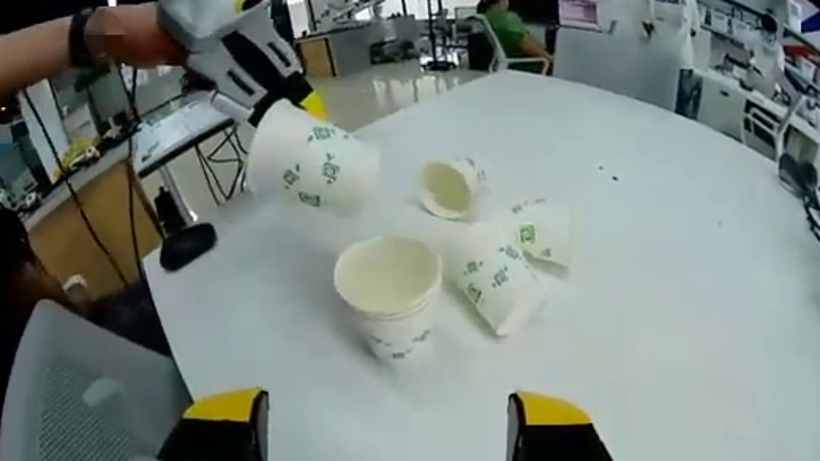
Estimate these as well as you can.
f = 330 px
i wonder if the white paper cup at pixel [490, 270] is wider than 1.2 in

yes

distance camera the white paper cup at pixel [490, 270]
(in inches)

10.3 in

